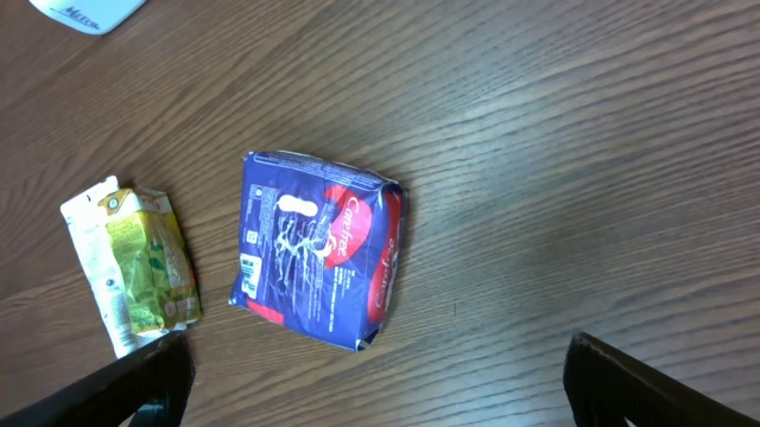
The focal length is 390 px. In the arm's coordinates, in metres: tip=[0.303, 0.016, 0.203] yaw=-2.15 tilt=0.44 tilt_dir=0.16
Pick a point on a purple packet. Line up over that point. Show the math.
Purple packet: pixel (323, 209)
Where the gripper would land: (461, 229)
Gap right in the picture ~ -0.088 m
Gap up in the picture ~ 0.018 m
Picture right, in the arm's axes = (cos(yaw), sin(yaw)) = (cos(-2.15), sin(-2.15)) = (-0.547, -0.837)
Picture up, in the arm's axes = (-sin(yaw), cos(yaw)) = (0.837, -0.547)
Move = gap right * picture right + gap up * picture up = -0.088 * (-0.547, -0.837) + 0.018 * (0.837, -0.547) = (0.063, 0.064) m
New position = tip + move = (0.303, 0.016) + (0.063, 0.064) = (0.366, 0.080) m
Length of the move = sqrt(0.063**2 + 0.064**2) = 0.090 m
Already lined up (within 0.02 m)? 0.090 >= 0.02, so no
